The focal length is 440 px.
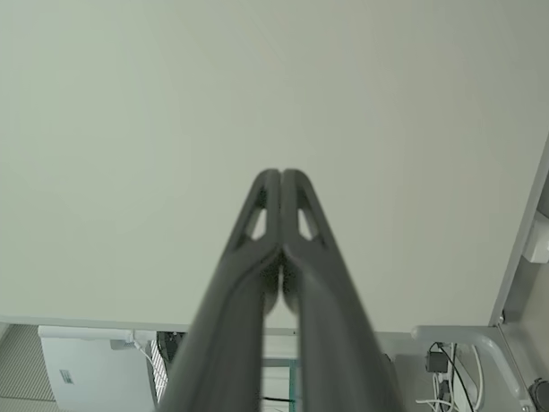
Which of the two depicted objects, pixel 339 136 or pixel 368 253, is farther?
pixel 368 253

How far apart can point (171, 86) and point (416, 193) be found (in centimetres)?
47.9

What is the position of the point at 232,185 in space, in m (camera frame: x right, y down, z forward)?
(-0.079, -0.038, 0.818)

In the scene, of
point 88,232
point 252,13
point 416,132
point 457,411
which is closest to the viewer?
point 252,13

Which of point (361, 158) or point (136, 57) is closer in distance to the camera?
point (136, 57)

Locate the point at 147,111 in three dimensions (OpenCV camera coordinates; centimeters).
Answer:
(-21.7, -16.1, 73.9)

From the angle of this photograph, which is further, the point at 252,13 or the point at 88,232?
the point at 88,232

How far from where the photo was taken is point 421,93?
0.703m

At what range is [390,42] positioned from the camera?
2.158 ft

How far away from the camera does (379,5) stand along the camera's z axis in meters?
0.628

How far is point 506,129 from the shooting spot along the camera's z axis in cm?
73.4

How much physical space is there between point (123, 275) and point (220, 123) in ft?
1.382

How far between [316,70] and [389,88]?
124 millimetres

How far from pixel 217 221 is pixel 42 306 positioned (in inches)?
18.82

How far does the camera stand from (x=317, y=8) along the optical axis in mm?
634

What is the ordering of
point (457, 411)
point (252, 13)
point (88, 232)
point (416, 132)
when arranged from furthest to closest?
1. point (457, 411)
2. point (88, 232)
3. point (416, 132)
4. point (252, 13)

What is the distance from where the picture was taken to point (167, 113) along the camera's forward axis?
0.740m

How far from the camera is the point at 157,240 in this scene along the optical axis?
89.8 centimetres

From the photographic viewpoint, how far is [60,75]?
2.319ft

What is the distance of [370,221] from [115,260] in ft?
1.729

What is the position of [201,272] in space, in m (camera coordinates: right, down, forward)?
(-0.152, 0.137, 0.939)

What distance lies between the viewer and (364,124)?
73.8 centimetres

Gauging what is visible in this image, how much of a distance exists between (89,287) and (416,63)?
0.803 m
